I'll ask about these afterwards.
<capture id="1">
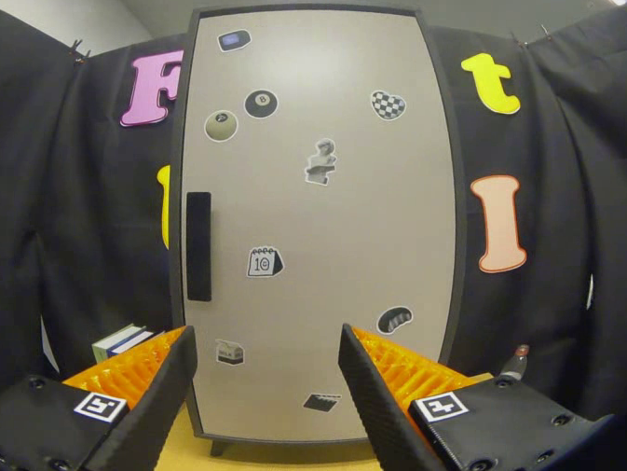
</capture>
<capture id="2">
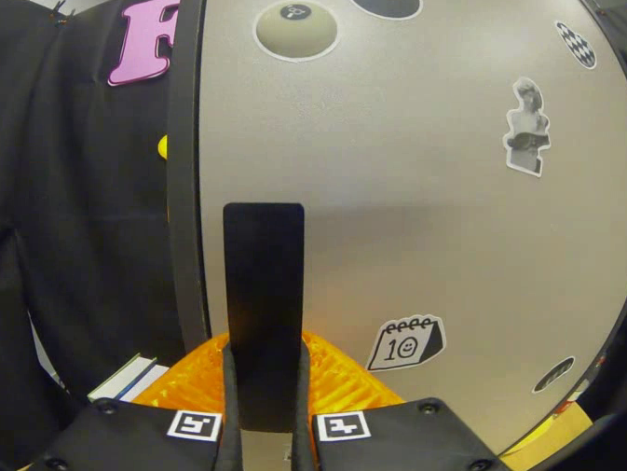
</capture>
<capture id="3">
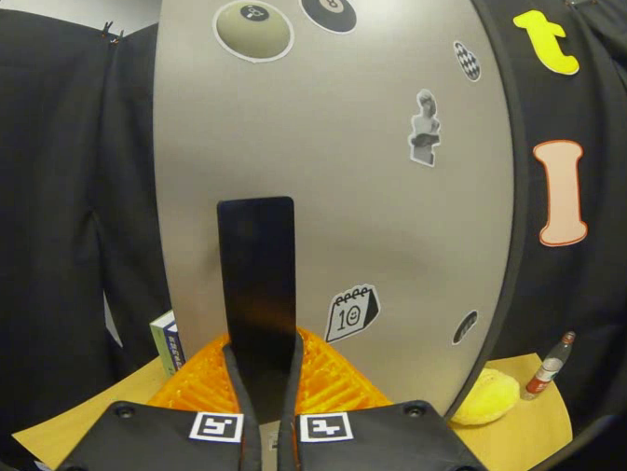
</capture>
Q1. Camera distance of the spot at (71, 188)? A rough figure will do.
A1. ~68 cm

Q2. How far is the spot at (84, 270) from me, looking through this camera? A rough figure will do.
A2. ~73 cm

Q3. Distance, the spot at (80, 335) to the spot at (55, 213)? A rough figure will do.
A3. ~45 cm

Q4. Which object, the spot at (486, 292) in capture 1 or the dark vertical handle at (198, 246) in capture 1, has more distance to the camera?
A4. the spot at (486, 292) in capture 1

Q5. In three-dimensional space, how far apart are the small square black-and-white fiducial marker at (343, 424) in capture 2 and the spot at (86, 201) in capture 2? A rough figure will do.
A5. ~77 cm

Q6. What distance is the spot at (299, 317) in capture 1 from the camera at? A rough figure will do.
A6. ~37 cm

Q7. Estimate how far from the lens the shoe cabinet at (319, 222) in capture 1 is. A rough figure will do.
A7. ~36 cm

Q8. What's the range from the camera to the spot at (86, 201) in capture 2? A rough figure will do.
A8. ~59 cm

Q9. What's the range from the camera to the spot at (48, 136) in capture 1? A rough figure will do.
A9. ~75 cm

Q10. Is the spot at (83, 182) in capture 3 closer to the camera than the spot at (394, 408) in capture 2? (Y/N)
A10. N

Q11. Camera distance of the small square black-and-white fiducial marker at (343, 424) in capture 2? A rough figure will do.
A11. ~7 cm

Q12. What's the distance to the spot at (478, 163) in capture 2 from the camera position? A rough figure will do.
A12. ~14 cm

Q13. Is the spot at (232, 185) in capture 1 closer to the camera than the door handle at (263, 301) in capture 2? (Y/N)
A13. N

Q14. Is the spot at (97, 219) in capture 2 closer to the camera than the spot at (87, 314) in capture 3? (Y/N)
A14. Y

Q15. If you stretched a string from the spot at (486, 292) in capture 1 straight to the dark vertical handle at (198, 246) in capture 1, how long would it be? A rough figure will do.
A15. ~86 cm

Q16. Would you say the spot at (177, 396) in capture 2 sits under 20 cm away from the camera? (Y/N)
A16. Y

